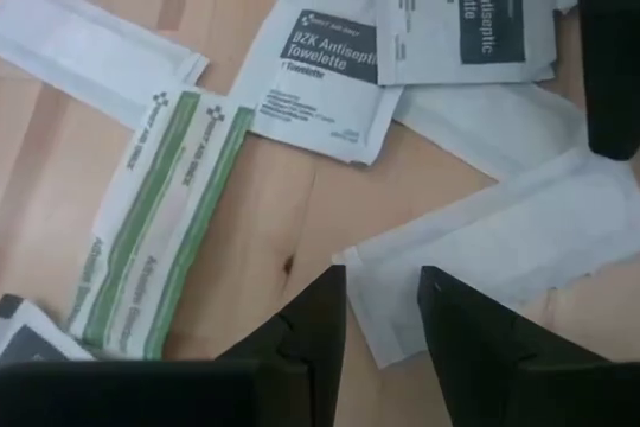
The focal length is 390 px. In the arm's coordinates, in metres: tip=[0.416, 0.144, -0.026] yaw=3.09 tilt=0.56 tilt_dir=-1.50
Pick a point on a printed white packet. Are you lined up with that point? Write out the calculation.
Printed white packet: pixel (450, 42)
Where the gripper would land: (389, 278)
Offset right in the image ≈ 0.018 m
Offset up in the image ≈ 0.069 m
Image right, in the arm's axes = (cos(yaw), sin(yaw)) = (cos(3.09), sin(3.09)) = (-0.999, 0.052)
Image up, in the arm's axes = (-sin(yaw), cos(yaw)) = (-0.052, -0.999)
Move = offset right * image right + offset up * image up = 0.018 * (-0.999, 0.052) + 0.069 * (-0.052, -0.999) = (-0.022, -0.068) m
Goal = tip + move = (0.416, 0.144) + (-0.022, -0.068) = (0.394, 0.076) m
Length of the move = sqrt((-0.022)^2 + (-0.068)^2) = 0.071 m
Lined up (within 0.02 m)? 0.071 >= 0.02, so no
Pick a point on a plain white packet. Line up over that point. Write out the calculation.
Plain white packet: pixel (532, 233)
Where the gripper would land: (389, 278)
Offset right in the image ≈ 0.039 m
Offset up in the image ≈ 0.012 m
Image right, in the arm's axes = (cos(yaw), sin(yaw)) = (cos(3.09), sin(3.09)) = (-0.999, 0.052)
Image up, in the arm's axes = (-sin(yaw), cos(yaw)) = (-0.052, -0.999)
Move = offset right * image right + offset up * image up = 0.039 * (-0.999, 0.052) + 0.012 * (-0.052, -0.999) = (-0.040, -0.010) m
Goal = tip + move = (0.416, 0.144) + (-0.040, -0.010) = (0.376, 0.134) m
Length of the move = sqrt((-0.040)^2 + (-0.010)^2) = 0.041 m
Lined up already (within 0.02 m)? 0.041 >= 0.02, so no
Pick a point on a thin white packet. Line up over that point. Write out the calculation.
Thin white packet: pixel (306, 78)
Where the gripper would land: (389, 278)
Offset right in the image ≈ -0.025 m
Offset up in the image ≈ 0.060 m
Image right, in the arm's axes = (cos(yaw), sin(yaw)) = (cos(3.09), sin(3.09)) = (-0.999, 0.052)
Image up, in the arm's axes = (-sin(yaw), cos(yaw)) = (-0.052, -0.999)
Move = offset right * image right + offset up * image up = -0.025 * (-0.999, 0.052) + 0.060 * (-0.052, -0.999) = (0.022, -0.061) m
Goal = tip + move = (0.416, 0.144) + (0.022, -0.061) = (0.438, 0.083) m
Length of the move = sqrt(0.022^2 + (-0.061)^2) = 0.065 m
Lined up already (within 0.02 m)? 0.065 >= 0.02, so no
